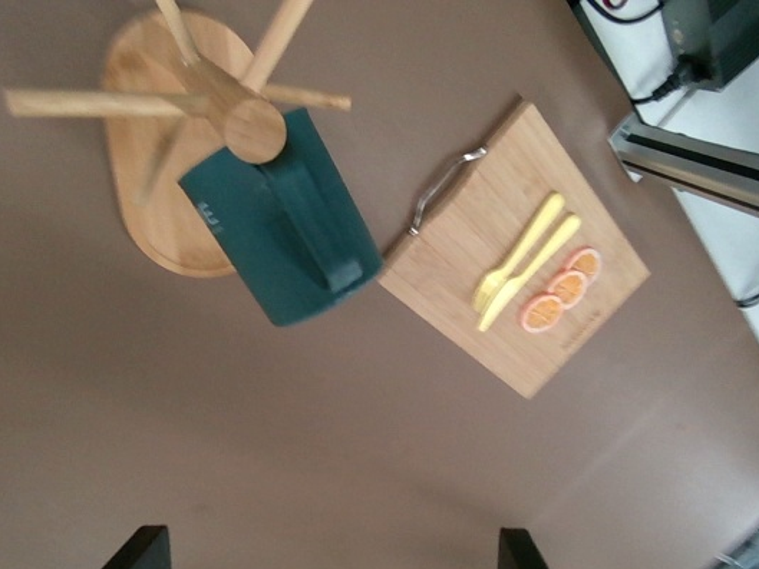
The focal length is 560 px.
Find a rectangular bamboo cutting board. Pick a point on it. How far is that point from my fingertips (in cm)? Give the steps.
Where the fingertips would meet: pixel (334, 560), depth ≈ 16.4 cm
Rectangular bamboo cutting board: pixel (436, 268), depth ≈ 61.8 cm
Ahead = object depth - fingertip depth = 61.8 - 16.4 = 45.4 cm
Right of the fingertips ≈ 8.6 cm
Down from the fingertips ≈ -15.3 cm
Distance = √(ahead² + right² + down²) = √(45.4² + 8.6² + (-15.3)²) = 48.7 cm
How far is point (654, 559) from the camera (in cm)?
128.6
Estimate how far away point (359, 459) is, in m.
0.75
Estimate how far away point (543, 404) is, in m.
0.84
